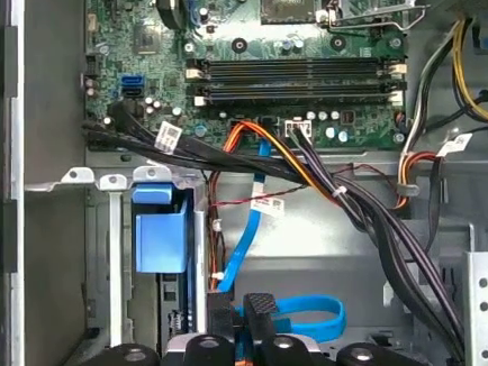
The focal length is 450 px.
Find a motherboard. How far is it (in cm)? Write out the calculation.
Position in the image: (220, 8)
Opposite edges: (88, 8), (380, 8)
Apparent size = 380 - 88 = 292 px
Actual size ≈ 22.1 cm
Depth = focal length * actual size / apparent size = 450 * 22.1 / 292 = 34.1 cm
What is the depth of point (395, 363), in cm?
10.5
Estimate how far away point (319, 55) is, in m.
0.339
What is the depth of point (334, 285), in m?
0.349
